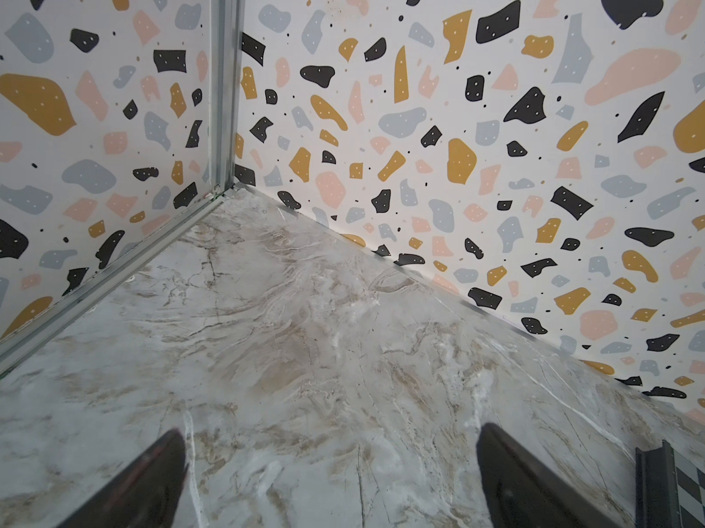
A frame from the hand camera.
Q1. Does the gap between the lens and the spot at column 193, row 132 exceed 38 inches? Reply YES or NO.
A1. NO

Q2. Tell me the distance between the camera and the spot at column 564, row 335. Give it in inches. Leave out the unit.
A2. 21.8

Q3. Is it the spot at column 48, row 490 or the spot at column 28, row 209 that's closer to the camera?
A3. spot at column 48, row 490

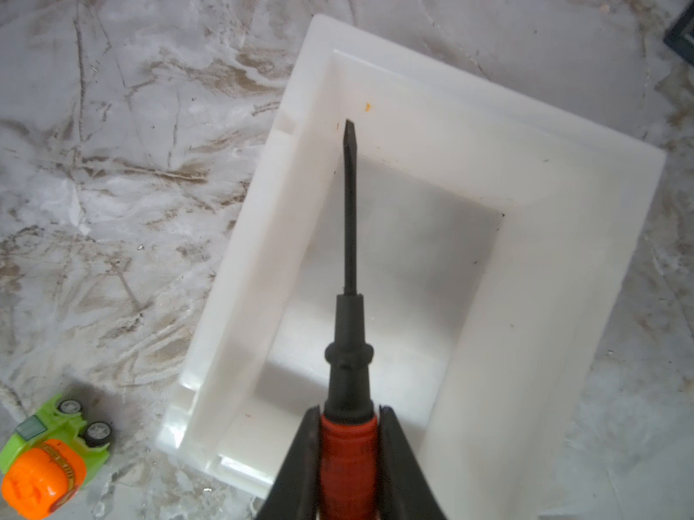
Q4. Does the gap between the lens and the spot at column 563, row 68 exceed 3.4 inches? Reply YES or NO.
A4. YES

Q5. Tell me the distance between the camera and the spot at column 13, row 470. Give it in inches. Leave out the unit.
A5. 5.6

Q6. Is it the spot at column 465, row 167 or the spot at column 143, row 319 that's closer to the camera?
A6. spot at column 465, row 167

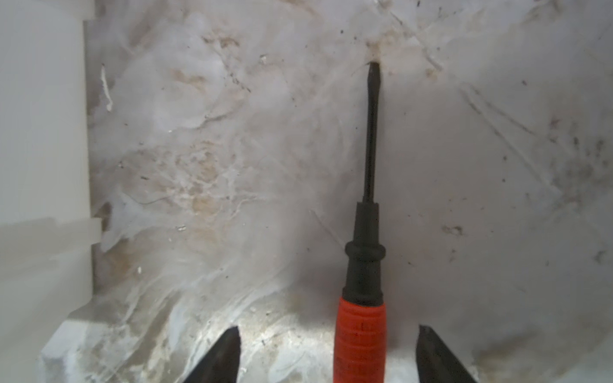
Q7. Does the gap between the lens and the spot at column 272, row 200 exceed 3 inches? Reply YES or NO.
A7. YES

Q8. Tell me the distance between the camera and the spot at column 280, row 244. Give it in inches. Leave out the unit.
A8. 4.8

Q9. Is it the spot at column 511, row 185 or the spot at column 213, row 90 that's closer to the camera?
A9. spot at column 511, row 185

